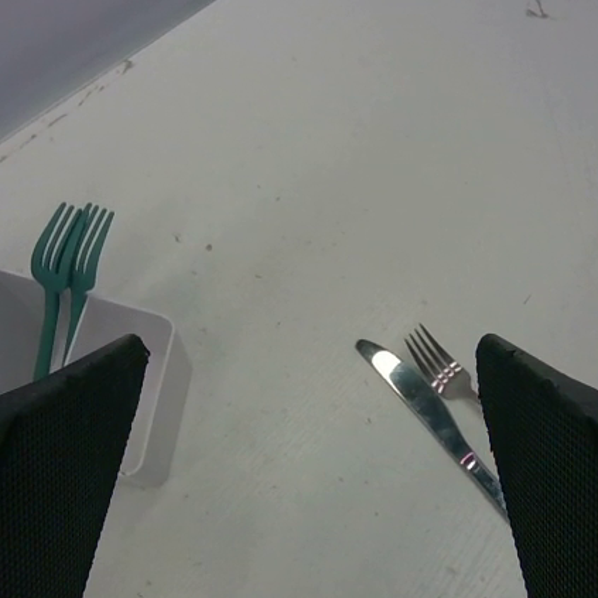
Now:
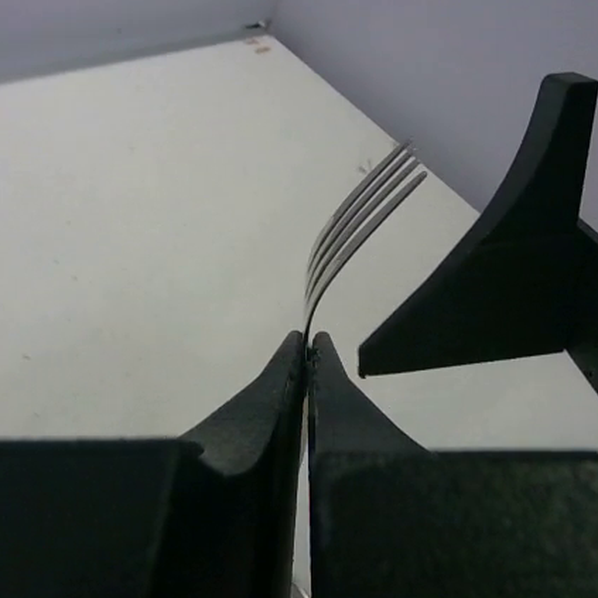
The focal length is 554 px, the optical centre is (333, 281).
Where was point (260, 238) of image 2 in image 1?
[435, 119]
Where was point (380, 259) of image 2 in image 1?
[566, 112]
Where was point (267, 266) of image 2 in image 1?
[448, 147]
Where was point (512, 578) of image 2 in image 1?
on the gripper
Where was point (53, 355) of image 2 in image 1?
[278, 271]
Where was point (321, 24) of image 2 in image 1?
out of view
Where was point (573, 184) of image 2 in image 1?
moved
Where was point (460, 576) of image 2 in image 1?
on the gripper
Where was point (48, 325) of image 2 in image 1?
[268, 246]
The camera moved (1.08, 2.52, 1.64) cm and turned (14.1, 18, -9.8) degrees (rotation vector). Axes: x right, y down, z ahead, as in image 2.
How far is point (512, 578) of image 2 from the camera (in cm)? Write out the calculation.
Same point in image 1: it moves with the camera, so can't triangulate
Estimated depth ≈ 3.0 cm
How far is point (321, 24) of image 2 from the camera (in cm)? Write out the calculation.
Same point in image 1: out of view, so can't triangulate
Estimated depth ≈ 77.4 cm
